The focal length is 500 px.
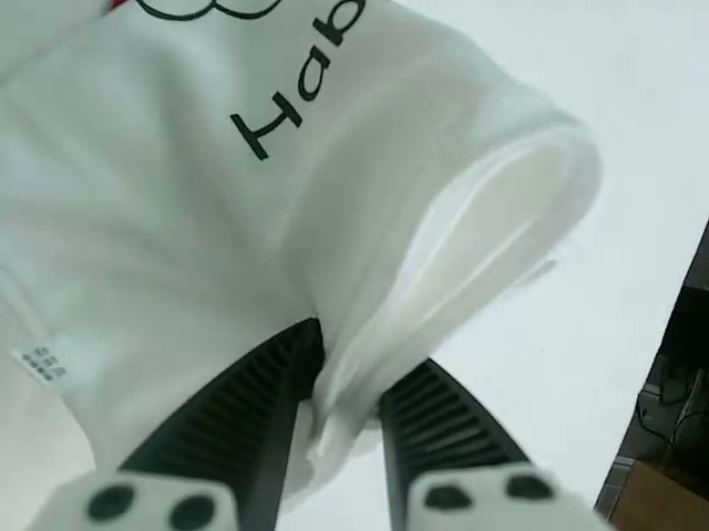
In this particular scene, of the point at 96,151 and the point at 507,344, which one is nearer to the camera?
the point at 96,151

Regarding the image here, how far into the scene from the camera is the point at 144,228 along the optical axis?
0.193 meters

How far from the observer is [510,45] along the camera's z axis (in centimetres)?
28.0

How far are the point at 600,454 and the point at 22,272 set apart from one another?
37.1 centimetres

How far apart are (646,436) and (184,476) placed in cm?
160.2

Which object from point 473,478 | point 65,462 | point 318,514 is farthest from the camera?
point 318,514

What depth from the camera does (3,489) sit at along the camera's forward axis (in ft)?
0.729

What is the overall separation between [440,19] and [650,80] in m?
0.156

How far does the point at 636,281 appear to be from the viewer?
1.135ft

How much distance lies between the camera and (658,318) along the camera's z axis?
14.19 inches

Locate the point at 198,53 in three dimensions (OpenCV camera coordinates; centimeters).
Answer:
(-6.2, -8.0, 18.8)

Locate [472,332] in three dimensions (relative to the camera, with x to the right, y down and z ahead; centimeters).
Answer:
(6.5, 4.0, 30.3)

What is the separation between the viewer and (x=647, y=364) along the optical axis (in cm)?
36.5

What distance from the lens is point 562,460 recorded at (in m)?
0.349

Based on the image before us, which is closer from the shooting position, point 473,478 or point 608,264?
point 473,478

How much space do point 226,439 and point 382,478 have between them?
231 mm

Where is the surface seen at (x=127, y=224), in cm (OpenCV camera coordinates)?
(-9.1, -1.6, 19.2)

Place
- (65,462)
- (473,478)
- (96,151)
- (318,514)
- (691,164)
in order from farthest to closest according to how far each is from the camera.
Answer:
(691,164)
(318,514)
(65,462)
(96,151)
(473,478)

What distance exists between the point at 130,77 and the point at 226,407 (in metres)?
0.148

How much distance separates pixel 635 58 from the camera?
0.314 metres

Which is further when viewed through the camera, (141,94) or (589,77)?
(589,77)

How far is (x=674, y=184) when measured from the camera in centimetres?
34.3

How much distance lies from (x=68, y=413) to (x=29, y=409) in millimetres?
16
